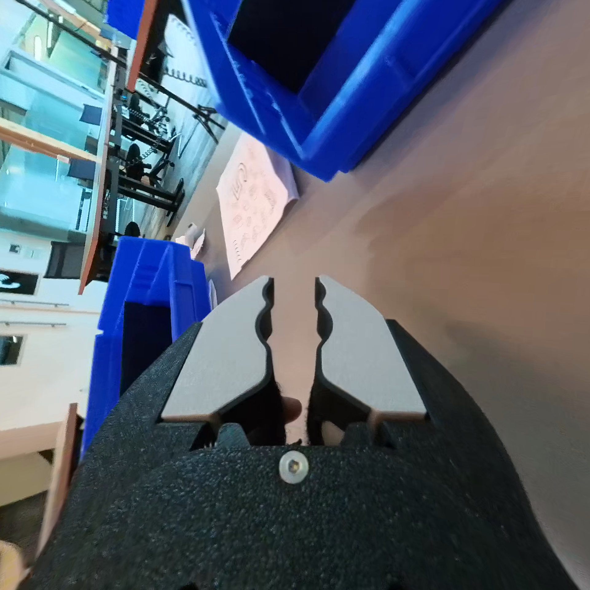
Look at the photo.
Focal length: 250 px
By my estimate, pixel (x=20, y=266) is 3.919 m from the camera.
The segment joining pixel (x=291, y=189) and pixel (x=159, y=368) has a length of 0.194 m.
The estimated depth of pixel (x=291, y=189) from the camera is 0.225 m.
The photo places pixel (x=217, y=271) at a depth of 0.345 m.
